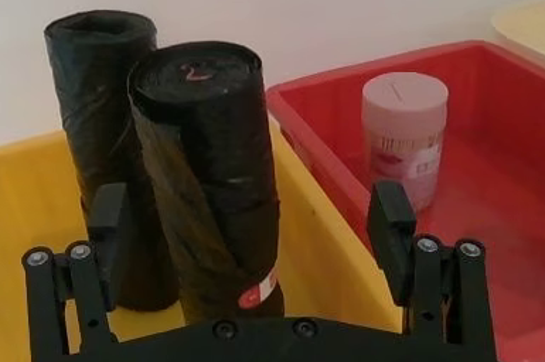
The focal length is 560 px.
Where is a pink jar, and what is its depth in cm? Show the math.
Position in the image: (406, 105)
Opposite edges: (365, 138), (442, 142)
Size in the image = √((442 − 365)² + (142 − 138)²) = 77 px
Real size ≈ 4.4 cm
Distance from the camera = focal length × real size ÷ size in the image = 560 × 4.4 ÷ 77 = 32.0 cm
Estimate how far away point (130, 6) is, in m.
0.415
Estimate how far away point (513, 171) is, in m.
0.381
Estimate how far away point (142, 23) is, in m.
0.243
